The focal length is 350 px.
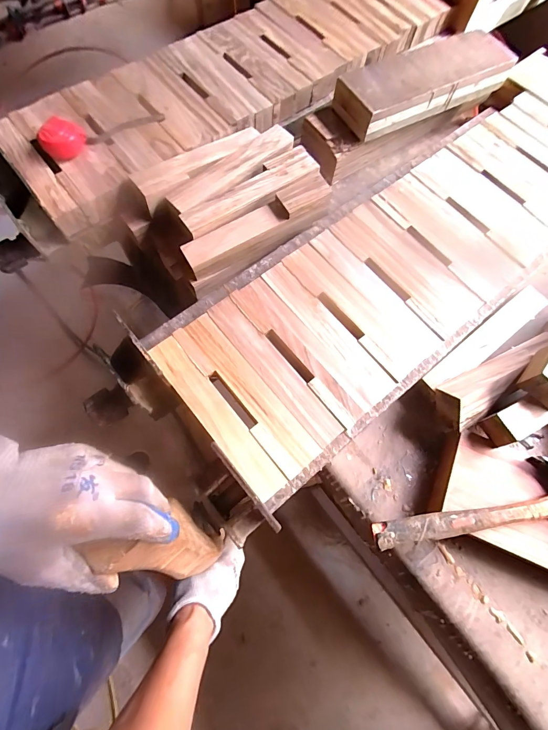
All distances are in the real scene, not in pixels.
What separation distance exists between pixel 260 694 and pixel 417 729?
1.549 ft

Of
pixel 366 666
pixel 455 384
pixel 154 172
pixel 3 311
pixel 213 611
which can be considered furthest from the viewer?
pixel 3 311

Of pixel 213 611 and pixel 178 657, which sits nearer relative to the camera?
pixel 178 657

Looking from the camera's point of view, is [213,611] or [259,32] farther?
[259,32]

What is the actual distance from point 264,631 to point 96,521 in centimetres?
112.0

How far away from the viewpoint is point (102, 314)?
4.585 feet

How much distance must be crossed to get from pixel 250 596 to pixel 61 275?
1.335m

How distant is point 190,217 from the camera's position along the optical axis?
0.551m

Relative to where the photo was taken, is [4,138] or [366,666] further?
[366,666]

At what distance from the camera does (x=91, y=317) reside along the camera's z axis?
1.410 metres

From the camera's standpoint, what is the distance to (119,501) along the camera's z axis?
268mm

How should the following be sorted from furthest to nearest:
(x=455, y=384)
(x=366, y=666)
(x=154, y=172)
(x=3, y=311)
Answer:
(x=3, y=311) > (x=366, y=666) > (x=154, y=172) > (x=455, y=384)

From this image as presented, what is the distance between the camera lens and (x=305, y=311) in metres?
0.508

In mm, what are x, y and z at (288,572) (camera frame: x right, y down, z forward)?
(49, 681, 1149)

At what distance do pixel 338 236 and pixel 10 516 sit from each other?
0.524 metres

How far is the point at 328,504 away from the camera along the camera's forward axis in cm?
109.8

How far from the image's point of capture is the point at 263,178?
584mm

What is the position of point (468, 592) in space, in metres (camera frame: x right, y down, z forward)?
(0.268, 0.314, 0.483)

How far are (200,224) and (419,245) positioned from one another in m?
0.348

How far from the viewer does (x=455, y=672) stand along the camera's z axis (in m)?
1.043

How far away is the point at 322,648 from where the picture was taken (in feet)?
3.597

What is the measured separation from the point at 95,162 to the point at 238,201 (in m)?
0.256

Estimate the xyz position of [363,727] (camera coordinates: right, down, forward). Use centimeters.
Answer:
(26.5, 107.6, 103.8)
